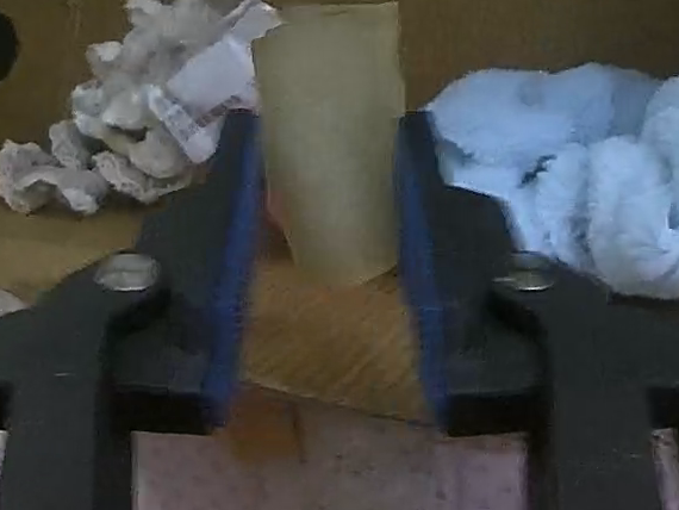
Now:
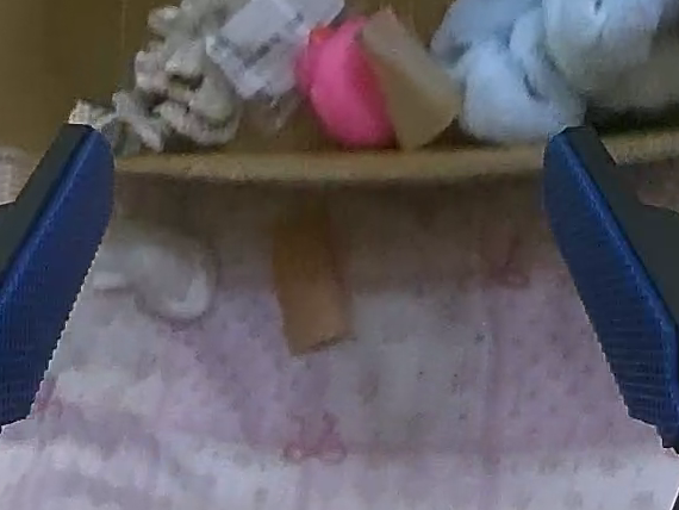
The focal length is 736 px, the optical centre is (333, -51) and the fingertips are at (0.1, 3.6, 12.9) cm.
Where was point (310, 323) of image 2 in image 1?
[253, 437]
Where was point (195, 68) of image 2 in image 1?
[137, 121]
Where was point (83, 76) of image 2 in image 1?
[20, 101]
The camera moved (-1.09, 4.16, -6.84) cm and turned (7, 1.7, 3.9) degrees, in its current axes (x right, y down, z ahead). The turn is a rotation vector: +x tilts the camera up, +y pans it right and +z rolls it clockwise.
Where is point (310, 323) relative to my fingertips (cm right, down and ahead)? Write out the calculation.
Match in image 1: (253, 437)
Lens distortion: too large to triangulate
Depth ≈ 23.5 cm
Right of the camera ≈ -0.8 cm
Down from the camera ≈ 13.2 cm
From the fingertips = (right, down, depth) − fingertips = (-0.8, 13.2, 23.5) − (0.1, 3.6, 12.9) = (-0.9, 9.6, 10.6) cm
Would closing now pinch that exact spot? no
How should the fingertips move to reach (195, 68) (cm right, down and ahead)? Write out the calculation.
Match in image 1: (137, 121)
Lens distortion: small
Without the rotation = (137, 121) rotated by (-7, -1.7, -3.9) degrees = (121, 236)
Disparity in y = 236 − 68 = 168 px
Pixels from centre = 236 − (-51) = 287 px
Depth = (focal length × move down − pixels from centre × move ahead) / disparity = (736 × 4.16 − 287 × (-6.84)) / 168 = (3061.76 − (-1963.08)) / 168 = 5024.84 / 168 = 29.9 cm
Right of the camera = (x − centre x) × depth / focal length = (195 − 333) × 29.9 / 736 = -5.6 cm
Down from the camera = (y − centre y) × depth / focal length = (68 − (-51)) × 29.9 / 736 = 4.8 cm
From the fingertips = (right, down, depth) − fingertips = (-5.6, 4.8, 29.9) − (0.1, 3.6, 12.9) = (-5.7, 1.2, 17.0) cm
Would closing now pinch that exact spot? no
